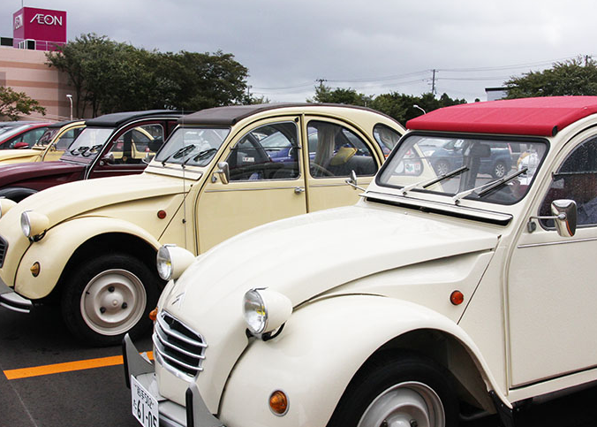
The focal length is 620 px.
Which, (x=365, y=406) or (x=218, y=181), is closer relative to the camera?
(x=365, y=406)

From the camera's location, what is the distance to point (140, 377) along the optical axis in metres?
3.18

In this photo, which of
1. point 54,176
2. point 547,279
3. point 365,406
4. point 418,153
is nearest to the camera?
point 365,406

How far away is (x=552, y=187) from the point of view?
3349 mm

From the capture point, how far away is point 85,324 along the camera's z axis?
502 centimetres

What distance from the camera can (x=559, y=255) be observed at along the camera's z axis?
3.28m

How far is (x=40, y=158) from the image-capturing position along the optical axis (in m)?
11.0

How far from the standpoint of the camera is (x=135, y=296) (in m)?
5.21

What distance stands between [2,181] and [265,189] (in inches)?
139

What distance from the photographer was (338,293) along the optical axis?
292 centimetres

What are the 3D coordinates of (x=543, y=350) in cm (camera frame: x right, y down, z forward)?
(126, 71, 323)

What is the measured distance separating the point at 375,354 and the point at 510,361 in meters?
0.80

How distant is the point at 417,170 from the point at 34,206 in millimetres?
3346

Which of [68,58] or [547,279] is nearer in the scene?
[547,279]

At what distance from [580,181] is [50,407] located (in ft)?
11.6

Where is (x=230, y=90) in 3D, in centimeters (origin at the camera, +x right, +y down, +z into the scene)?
(-594, -1064, 5418)

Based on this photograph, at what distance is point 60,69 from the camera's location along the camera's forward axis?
192ft

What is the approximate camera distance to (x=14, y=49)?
2268 inches

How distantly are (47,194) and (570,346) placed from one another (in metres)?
4.52

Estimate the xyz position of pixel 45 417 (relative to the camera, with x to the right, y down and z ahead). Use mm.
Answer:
(-1593, 1284, 3903)

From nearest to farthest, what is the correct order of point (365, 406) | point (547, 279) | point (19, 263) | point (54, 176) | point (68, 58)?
point (365, 406) < point (547, 279) < point (19, 263) < point (54, 176) < point (68, 58)

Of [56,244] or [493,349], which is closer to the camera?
[493,349]

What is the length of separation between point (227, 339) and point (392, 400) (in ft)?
2.57
